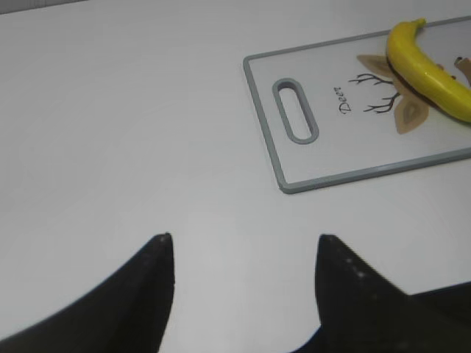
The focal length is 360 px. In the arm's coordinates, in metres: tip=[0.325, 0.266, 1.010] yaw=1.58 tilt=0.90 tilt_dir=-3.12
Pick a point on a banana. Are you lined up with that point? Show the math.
Banana: pixel (421, 73)
Going straight down, the gripper lands at: (243, 342)
Error right in the picture ≈ 0.221 m
Error up in the picture ≈ 0.301 m
Picture right, in the arm's axes = (cos(yaw), sin(yaw)) = (cos(1.58), sin(1.58)) = (-0.009, 1.000)
Picture up, in the arm's axes = (-sin(yaw), cos(yaw)) = (-1.000, -0.009)
Move = error right × picture right + error up × picture up = 0.221 × (-0.009, 1.000) + 0.301 × (-1.000, -0.009) = (-0.303, 0.218) m
Target = tip + move = (0.325, 0.266) + (-0.303, 0.218) = (0.022, 0.484) m
Distance to move = √((-0.303)² + 0.218²) = 0.373 m
Lined up (within 0.02 m)? 0.373 ≥ 0.02, so no
